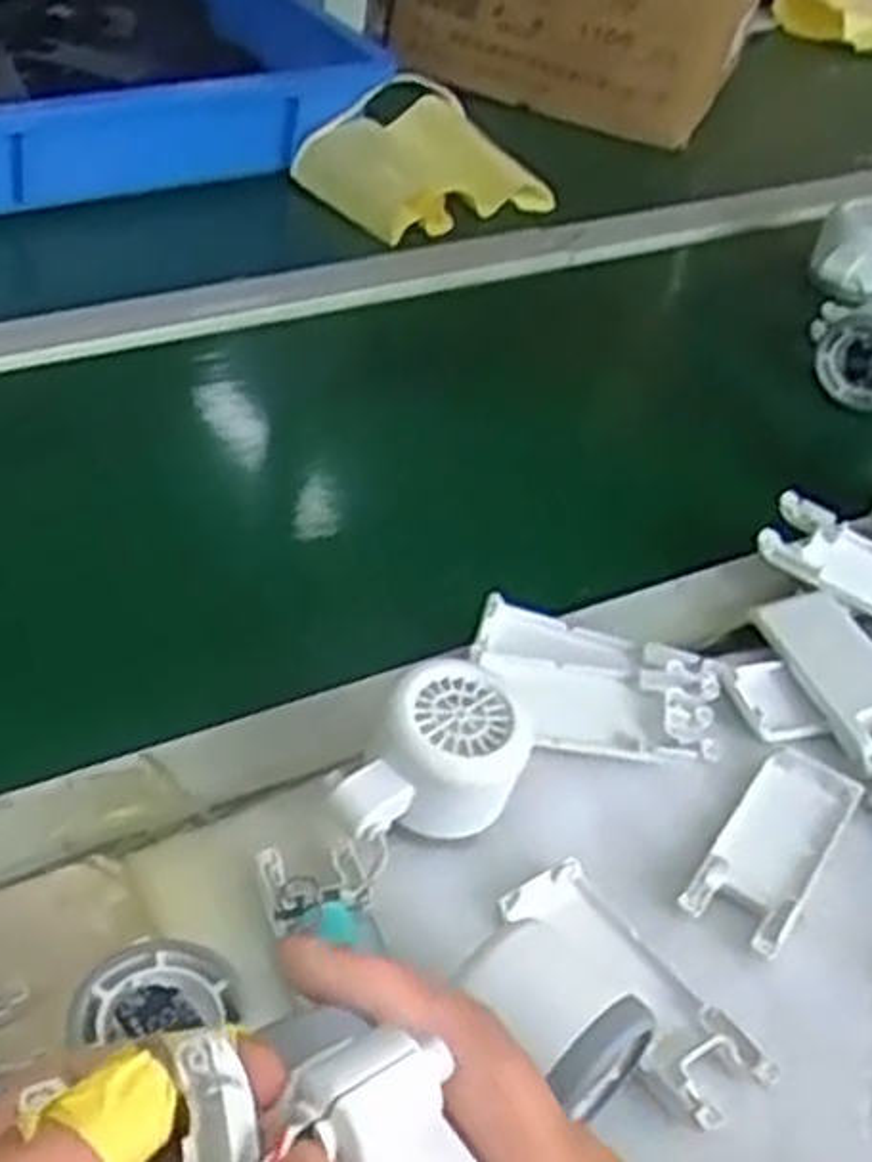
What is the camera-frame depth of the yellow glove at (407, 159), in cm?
99.0
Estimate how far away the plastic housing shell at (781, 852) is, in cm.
54.0
